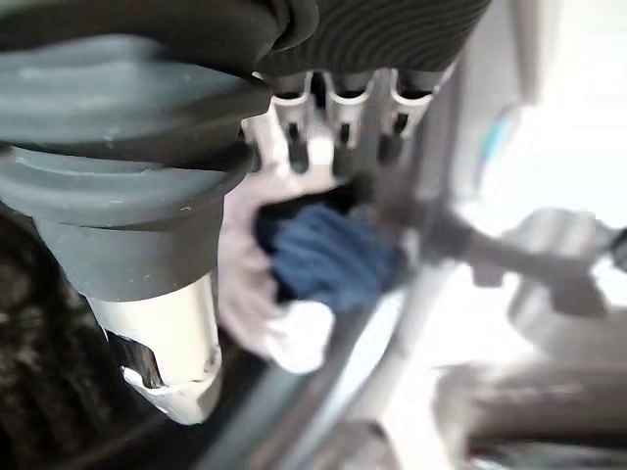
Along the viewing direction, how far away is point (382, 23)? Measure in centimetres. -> It's about 7.6 centimetres away.
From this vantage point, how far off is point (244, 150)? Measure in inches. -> Somewhere near 2.6 inches.
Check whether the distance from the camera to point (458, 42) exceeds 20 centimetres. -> no
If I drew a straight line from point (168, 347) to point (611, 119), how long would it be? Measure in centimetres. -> The distance is about 35.7 centimetres.
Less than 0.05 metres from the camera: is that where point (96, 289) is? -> no
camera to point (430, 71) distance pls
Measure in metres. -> It's 0.101 metres away.
